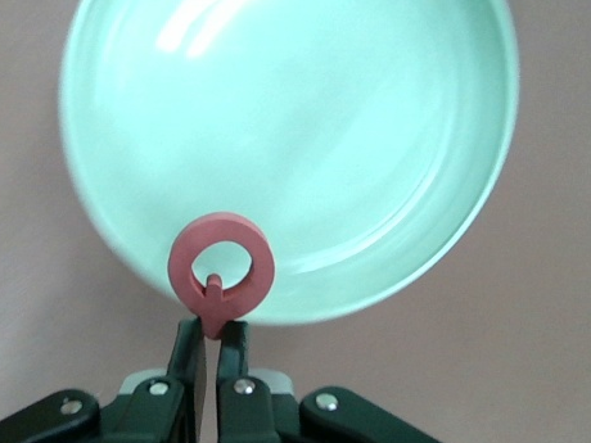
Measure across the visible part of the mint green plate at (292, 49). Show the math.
True span ~ 19.8 cm
Opposite edges: (61, 91), (517, 91)
Span in pixels = 517 - 61 = 456 px
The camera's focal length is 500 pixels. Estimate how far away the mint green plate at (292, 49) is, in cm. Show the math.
Distance from the camera = focal length * true span / span in pixels = 500 * 19.8 / 456 = 21.7 cm
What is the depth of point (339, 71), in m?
0.234
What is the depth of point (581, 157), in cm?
26.0
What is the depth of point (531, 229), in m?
0.267
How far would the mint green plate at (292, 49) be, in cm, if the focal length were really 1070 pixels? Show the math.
Distance from the camera = focal length * true span / span in pixels = 1070 * 19.8 / 456 = 46.5 cm
